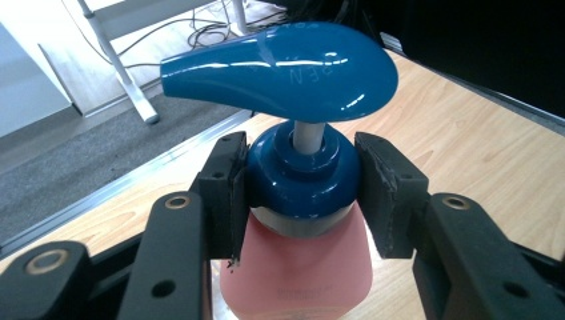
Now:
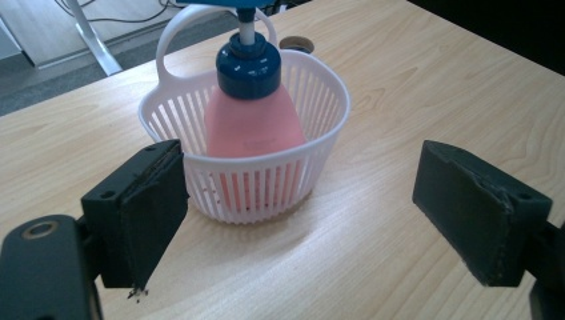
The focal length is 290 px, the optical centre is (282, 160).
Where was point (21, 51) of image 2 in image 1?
[72, 103]
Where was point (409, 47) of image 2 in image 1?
[425, 125]
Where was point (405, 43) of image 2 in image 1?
[421, 120]
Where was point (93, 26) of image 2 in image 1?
[130, 72]
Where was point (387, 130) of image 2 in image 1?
hidden
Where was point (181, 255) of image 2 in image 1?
out of view
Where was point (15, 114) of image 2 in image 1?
[69, 225]
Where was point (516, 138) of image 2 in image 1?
[540, 234]
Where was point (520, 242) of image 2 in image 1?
on the gripper
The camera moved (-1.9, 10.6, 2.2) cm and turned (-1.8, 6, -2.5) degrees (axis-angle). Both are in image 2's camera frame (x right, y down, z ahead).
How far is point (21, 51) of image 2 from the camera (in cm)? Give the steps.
Match in image 1: (72, 103)
Lens distortion: small
Corrected for the turn = (72, 103) rotated by (1.8, -6, 2.5) degrees = (23, 77)
Shift in y = 77 − 51 = 26 px
Pixels from centre = 77 − 160 = -83 px
Depth = (focal length × move down − pixels from centre × move ahead) ÷ shift = (290 × 10.6 − (-83) × 2.2) ÷ 26 = (3074 − (-182.6)) ÷ 26 = 3256.6 ÷ 26 = 125.3 cm
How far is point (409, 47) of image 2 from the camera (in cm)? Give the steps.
Match in image 1: (425, 125)
Lens distortion: small
Corrected for the turn = (425, 125) rotated by (1.8, -6, 2.5) degrees = (391, 123)
Shift in y = 123 − 47 = 76 px
Pixels from centre = 123 − 160 = -37 px
Depth = (focal length × move down − pixels from centre × move ahead) ÷ shift = (290 × 10.6 − (-37) × 2.2) ÷ 76 = (3074 − (-81.4)) ÷ 76 = 3155.4 ÷ 76 = 41.5 cm
